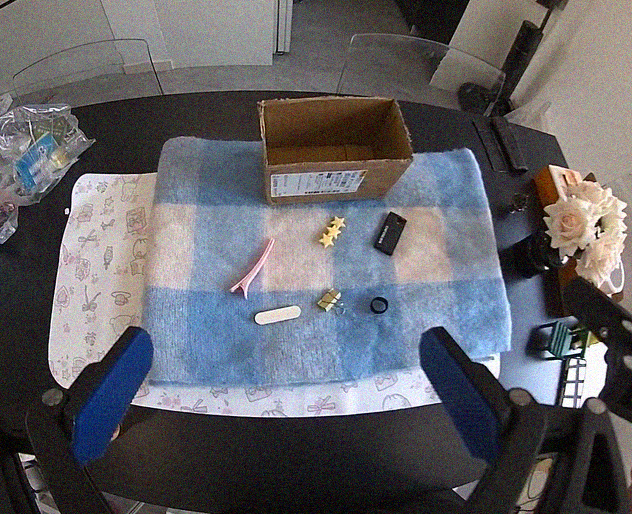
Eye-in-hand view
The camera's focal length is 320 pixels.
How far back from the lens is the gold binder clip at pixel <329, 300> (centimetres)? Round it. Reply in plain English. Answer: The gold binder clip at pixel <329, 300> sits about 45cm away.
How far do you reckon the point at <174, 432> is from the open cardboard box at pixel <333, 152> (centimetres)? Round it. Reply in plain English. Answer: roughly 52cm
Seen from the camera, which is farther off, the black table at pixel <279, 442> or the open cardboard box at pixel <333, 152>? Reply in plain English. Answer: The open cardboard box is further away.
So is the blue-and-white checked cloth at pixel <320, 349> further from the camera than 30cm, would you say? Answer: yes
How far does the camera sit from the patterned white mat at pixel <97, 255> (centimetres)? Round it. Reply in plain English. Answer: Approximately 45cm.
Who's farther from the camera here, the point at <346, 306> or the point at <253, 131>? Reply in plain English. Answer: the point at <253, 131>
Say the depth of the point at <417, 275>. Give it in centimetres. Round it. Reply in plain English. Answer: 48cm from the camera.
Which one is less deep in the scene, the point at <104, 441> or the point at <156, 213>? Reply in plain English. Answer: The point at <104, 441> is closer.
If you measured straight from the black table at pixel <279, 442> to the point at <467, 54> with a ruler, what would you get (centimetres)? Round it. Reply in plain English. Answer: Around 193cm.
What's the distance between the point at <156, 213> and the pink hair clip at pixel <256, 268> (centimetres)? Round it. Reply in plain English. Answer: Somewhere around 18cm.
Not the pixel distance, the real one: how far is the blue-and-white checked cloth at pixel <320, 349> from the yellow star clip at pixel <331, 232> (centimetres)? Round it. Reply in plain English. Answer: It's about 17cm.
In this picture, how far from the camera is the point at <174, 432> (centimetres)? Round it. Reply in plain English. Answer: Close to 39cm.
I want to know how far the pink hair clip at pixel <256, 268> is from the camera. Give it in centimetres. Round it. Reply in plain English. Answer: It's about 45cm away.
